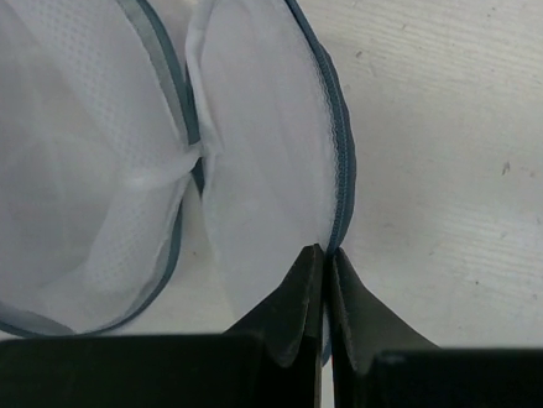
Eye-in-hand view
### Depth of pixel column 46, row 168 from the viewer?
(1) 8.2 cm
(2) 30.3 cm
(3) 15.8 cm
(2) 30.3 cm

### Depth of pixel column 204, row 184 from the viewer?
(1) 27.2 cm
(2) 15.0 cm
(1) 27.2 cm

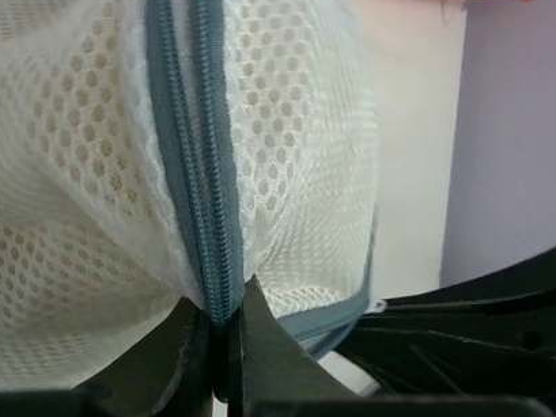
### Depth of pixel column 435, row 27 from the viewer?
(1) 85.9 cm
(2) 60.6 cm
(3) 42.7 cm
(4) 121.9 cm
(2) 60.6 cm

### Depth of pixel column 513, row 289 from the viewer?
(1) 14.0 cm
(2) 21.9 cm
(2) 21.9 cm

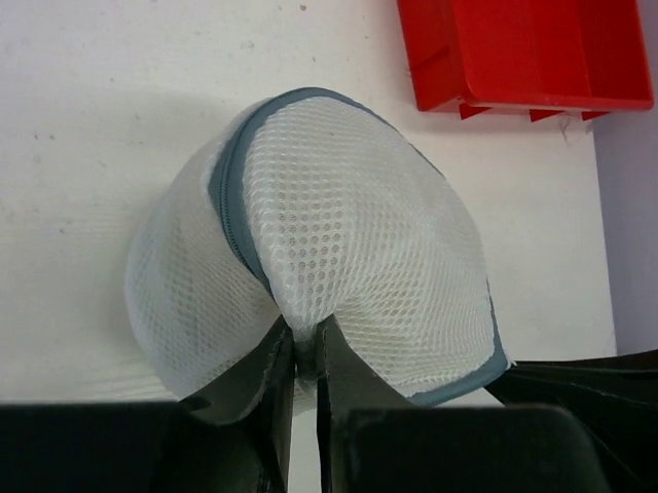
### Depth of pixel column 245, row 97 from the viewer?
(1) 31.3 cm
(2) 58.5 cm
(1) 31.3 cm

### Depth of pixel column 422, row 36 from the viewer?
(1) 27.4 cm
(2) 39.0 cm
(2) 39.0 cm

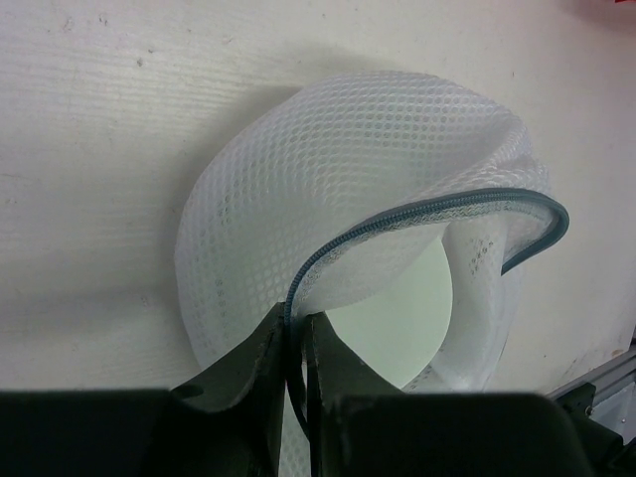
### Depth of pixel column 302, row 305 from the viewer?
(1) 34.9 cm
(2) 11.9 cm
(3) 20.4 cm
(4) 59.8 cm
(2) 11.9 cm

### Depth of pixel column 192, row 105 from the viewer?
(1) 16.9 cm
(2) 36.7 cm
(1) 16.9 cm

